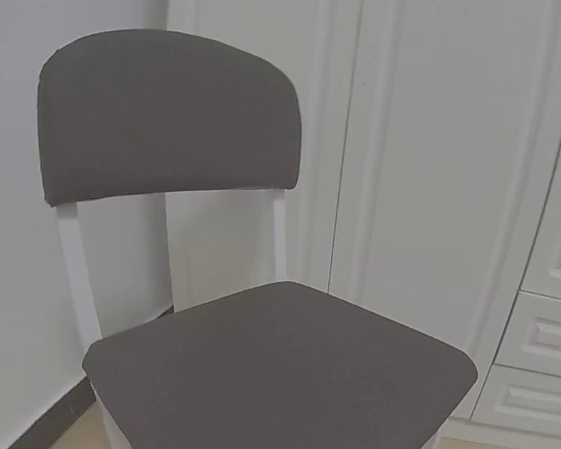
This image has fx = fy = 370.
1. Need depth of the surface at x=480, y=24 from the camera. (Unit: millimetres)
600 millimetres.
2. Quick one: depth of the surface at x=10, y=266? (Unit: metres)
0.699 metres.
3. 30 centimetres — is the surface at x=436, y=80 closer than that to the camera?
No.
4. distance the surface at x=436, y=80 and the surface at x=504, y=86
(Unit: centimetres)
12.4 centimetres.
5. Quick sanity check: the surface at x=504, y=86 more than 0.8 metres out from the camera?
No.
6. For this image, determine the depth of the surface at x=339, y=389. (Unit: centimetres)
34.3 centimetres.
